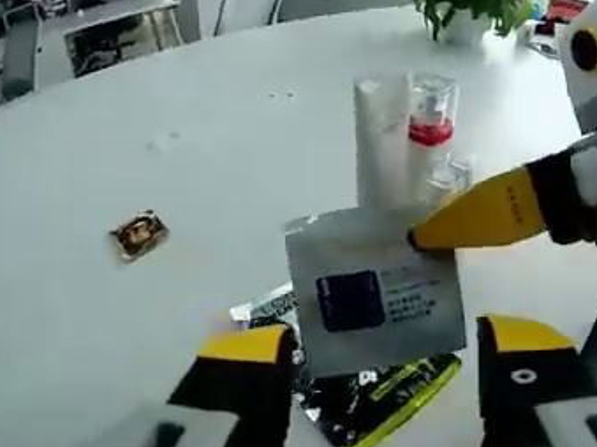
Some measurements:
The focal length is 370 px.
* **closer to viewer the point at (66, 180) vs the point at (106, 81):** The point at (66, 180).
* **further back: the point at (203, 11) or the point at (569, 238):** The point at (203, 11).
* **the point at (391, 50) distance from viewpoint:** 87.4cm.
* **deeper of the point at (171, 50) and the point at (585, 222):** The point at (171, 50).
